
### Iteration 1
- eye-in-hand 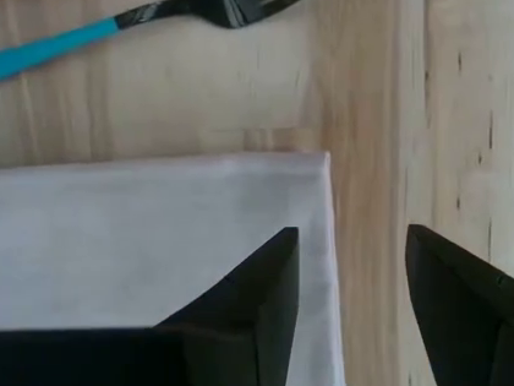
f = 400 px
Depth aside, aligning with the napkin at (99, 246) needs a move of 9.5cm left and 2.6cm down.

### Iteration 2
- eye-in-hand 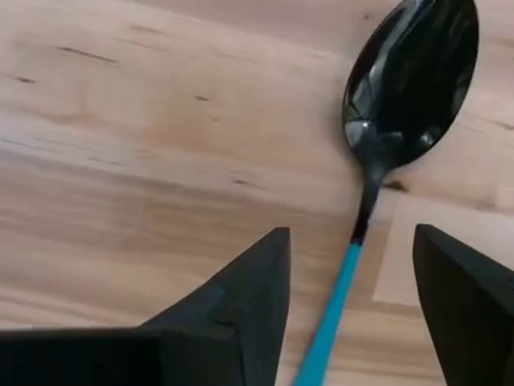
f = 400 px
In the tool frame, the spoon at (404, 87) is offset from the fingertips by 2.2cm right, 3.6cm up and 4.4cm forward.

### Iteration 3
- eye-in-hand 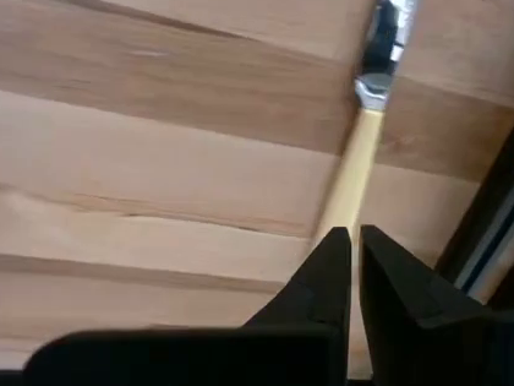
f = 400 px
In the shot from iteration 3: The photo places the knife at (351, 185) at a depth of 19.8cm.
